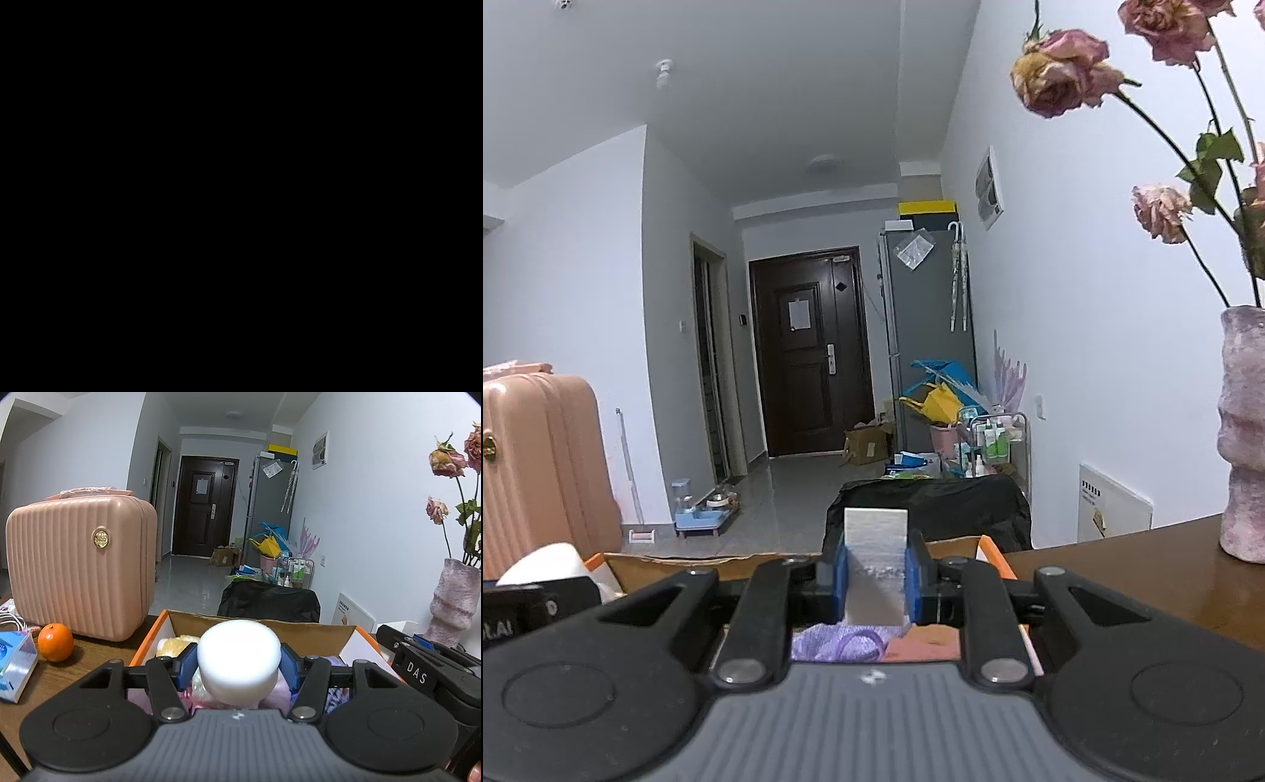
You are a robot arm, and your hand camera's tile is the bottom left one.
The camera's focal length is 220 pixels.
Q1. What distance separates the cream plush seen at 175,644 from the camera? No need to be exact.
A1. 23 centimetres.

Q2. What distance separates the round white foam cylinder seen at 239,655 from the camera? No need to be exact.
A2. 13 centimetres.

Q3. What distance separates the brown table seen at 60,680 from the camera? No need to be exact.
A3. 22 centimetres.

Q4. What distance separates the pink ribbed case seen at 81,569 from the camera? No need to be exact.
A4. 27 centimetres.

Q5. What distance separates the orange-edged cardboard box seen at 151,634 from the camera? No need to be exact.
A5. 25 centimetres.

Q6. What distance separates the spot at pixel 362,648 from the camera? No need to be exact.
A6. 32 centimetres.

